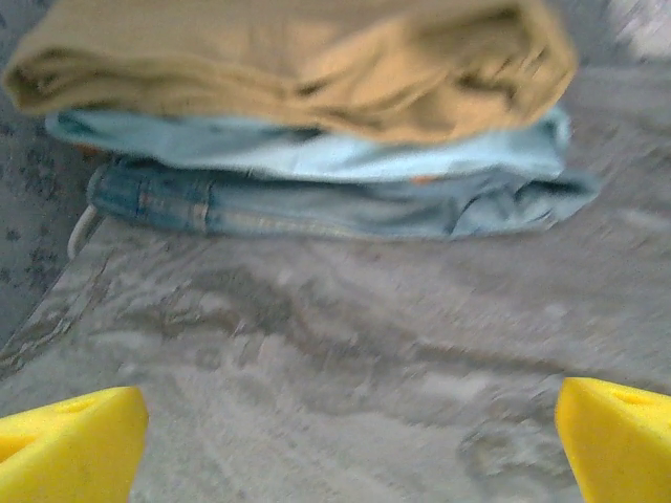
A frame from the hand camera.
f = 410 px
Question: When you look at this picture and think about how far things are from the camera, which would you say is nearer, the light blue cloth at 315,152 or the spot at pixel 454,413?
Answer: The spot at pixel 454,413

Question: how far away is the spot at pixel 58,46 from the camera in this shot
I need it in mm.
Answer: 214 mm

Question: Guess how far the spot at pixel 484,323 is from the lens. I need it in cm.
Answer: 24.9 cm

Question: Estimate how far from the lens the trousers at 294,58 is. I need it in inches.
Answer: 9.2 in

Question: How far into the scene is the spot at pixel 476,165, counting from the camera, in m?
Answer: 0.263 m

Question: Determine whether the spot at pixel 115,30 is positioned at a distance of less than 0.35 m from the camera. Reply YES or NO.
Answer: YES

